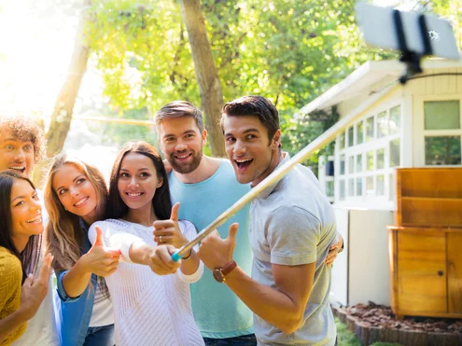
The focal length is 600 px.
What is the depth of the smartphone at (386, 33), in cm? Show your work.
Edge pixels: (357, 21), (455, 40)
True span parallel to the image plane ≈ 26.4 cm
Apparent span = sqrt((455 - 357)^2 + (40 - 21)^2) = 100 px
Depth = focal length * true span / apparent span = 600 * 26.4 / 100 = 158.4 cm
